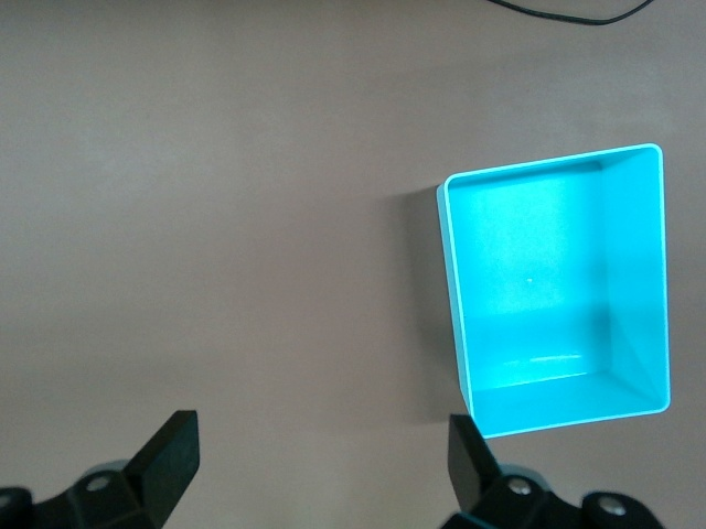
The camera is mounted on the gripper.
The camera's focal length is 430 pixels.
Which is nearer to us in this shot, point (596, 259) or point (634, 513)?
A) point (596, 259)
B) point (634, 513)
B) point (634, 513)
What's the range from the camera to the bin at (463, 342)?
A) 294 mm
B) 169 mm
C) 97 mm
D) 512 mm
D) 512 mm
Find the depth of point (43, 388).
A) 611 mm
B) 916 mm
A) 611 mm
